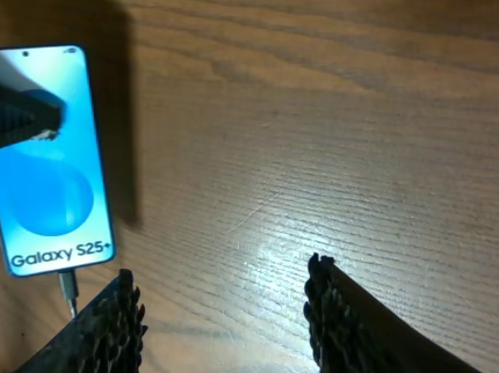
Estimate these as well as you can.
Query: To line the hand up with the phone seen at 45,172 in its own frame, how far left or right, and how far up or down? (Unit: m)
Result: Go 0.112 m to the left and 0.038 m down.
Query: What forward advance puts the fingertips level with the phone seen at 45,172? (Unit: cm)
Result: About 15.5 cm along the axis.
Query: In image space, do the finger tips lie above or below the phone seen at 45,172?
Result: The finger tips appear below the phone seen at 45,172 in the photo.
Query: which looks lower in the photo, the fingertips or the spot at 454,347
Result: In the photo, the spot at 454,347 appears lower than the fingertips.
